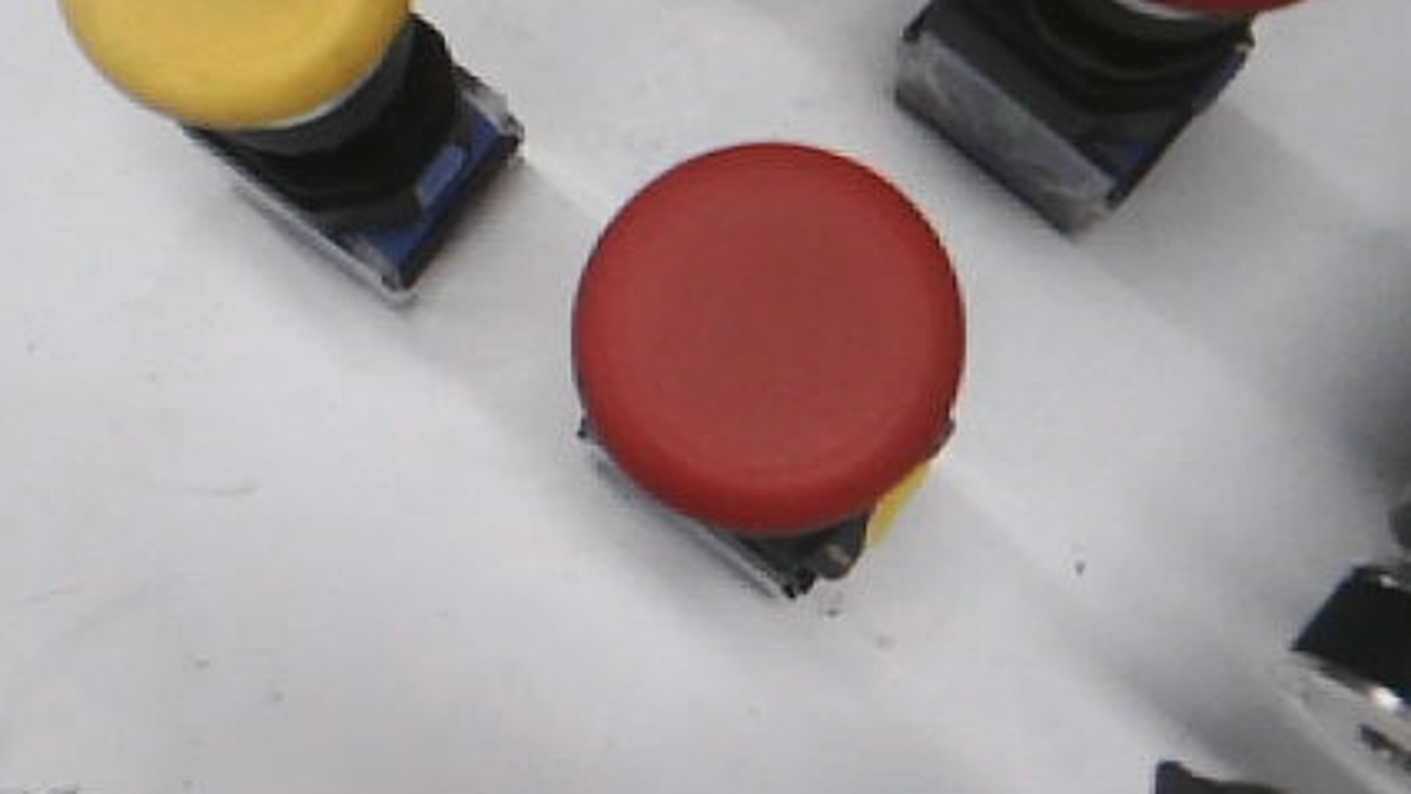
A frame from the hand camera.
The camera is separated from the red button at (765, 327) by 15.6 centimeters.
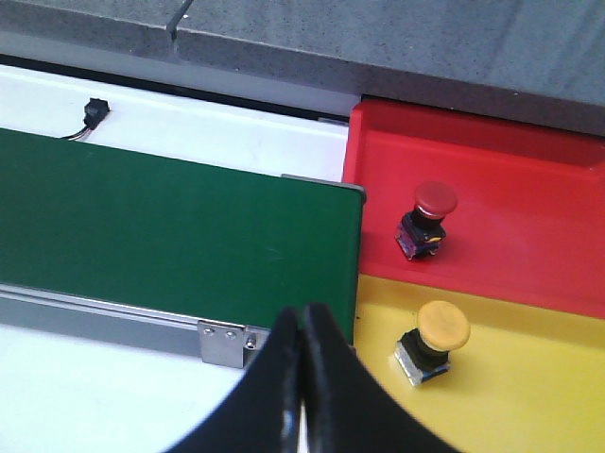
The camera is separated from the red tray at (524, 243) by 48.9 centimeters.
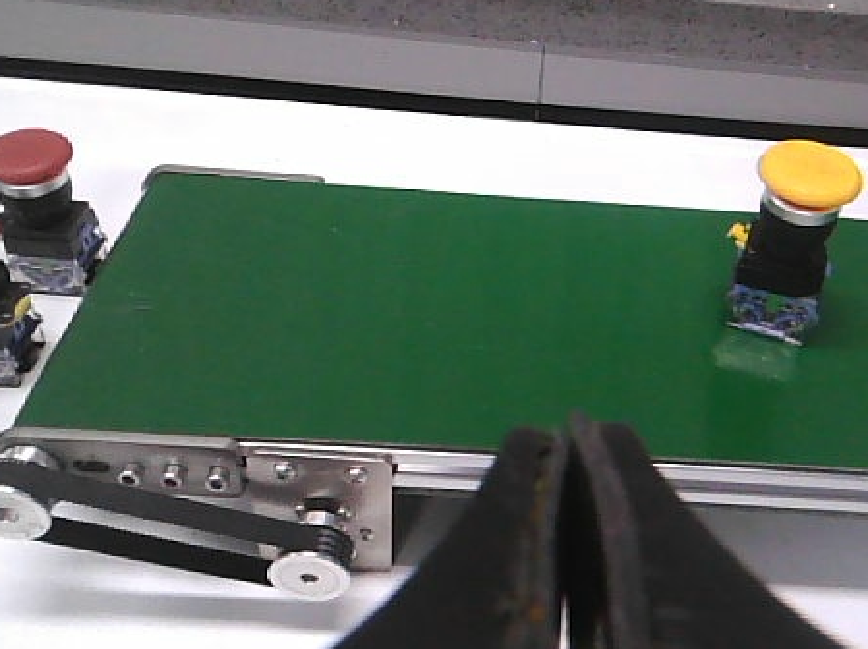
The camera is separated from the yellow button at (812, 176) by 34.9 centimeters.
